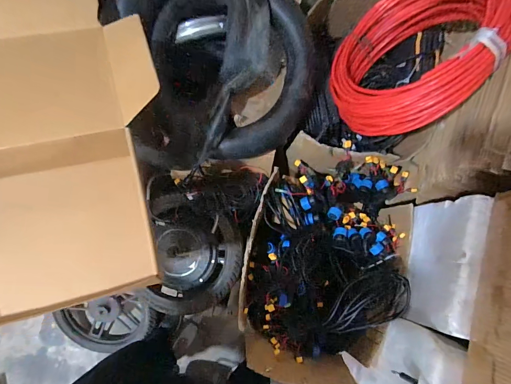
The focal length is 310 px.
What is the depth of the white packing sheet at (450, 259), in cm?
69.6
